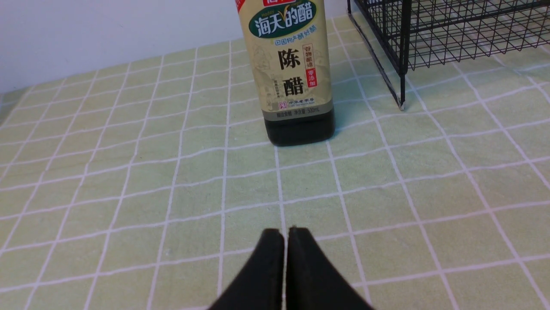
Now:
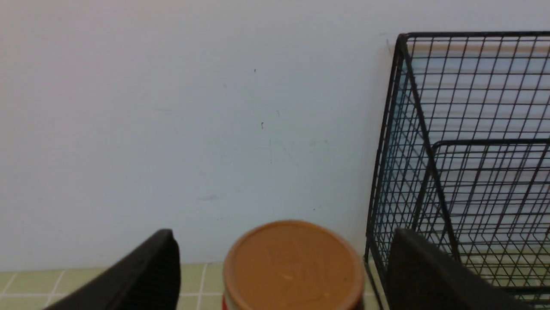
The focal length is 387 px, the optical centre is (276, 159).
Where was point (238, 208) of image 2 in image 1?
out of view
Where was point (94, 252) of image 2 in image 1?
[149, 47]
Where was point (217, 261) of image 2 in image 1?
[238, 39]
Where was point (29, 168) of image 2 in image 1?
out of view
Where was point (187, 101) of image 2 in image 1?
out of view
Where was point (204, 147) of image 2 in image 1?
out of view
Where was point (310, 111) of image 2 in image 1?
out of view
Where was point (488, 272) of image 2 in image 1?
[444, 4]
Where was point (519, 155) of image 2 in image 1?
out of view
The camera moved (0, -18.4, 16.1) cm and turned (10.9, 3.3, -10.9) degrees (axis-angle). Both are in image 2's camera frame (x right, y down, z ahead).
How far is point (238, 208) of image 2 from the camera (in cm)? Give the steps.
In image 1: out of view, so can't triangulate
Depth by eye ≈ 38.2 cm
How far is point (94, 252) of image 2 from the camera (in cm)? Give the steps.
In image 1: (149, 47)
Lens distortion: small
Corrected for the turn = (149, 47) rotated by (-10.9, -3.3, 10.9) degrees = (146, 98)
Shift in y = 98 − 252 = -154 px
Pixels from centre = 98 − 159 = -61 px
Depth = (focal length × move down − pixels from centre × move ahead) / shift = (387 × (-18.4) − (-61) × 16.1) / (-154) = (-7120.8 − (-982.1)) / (-154) = -6138.7 / (-154) = 39.9 cm
